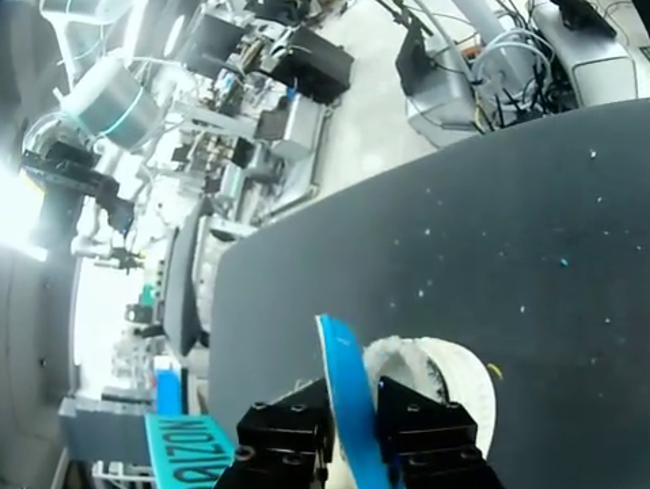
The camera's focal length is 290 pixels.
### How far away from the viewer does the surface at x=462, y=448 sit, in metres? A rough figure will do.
0.06 meters

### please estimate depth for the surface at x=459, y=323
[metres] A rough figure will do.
0.15 meters

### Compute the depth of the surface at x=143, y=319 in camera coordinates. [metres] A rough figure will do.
3.69 meters

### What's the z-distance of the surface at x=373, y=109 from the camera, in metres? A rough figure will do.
1.58 meters

